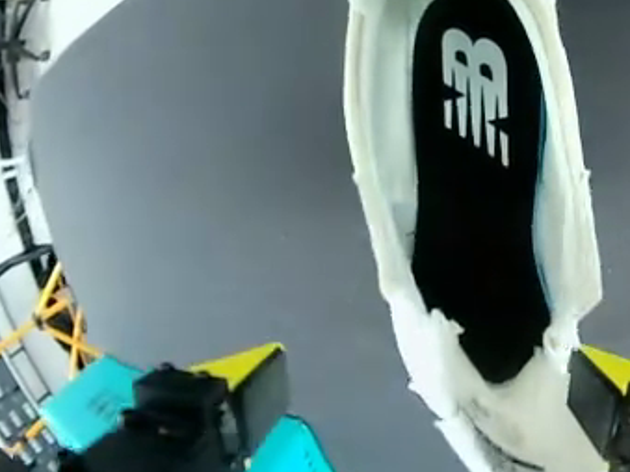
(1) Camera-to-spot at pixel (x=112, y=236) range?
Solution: 39.4 cm.
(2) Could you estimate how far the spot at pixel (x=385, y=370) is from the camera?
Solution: 28.5 cm.
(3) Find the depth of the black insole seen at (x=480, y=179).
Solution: 15.8 cm.
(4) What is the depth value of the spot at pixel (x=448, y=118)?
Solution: 15.5 cm.
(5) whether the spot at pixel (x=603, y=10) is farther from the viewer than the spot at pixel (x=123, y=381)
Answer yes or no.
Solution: No.
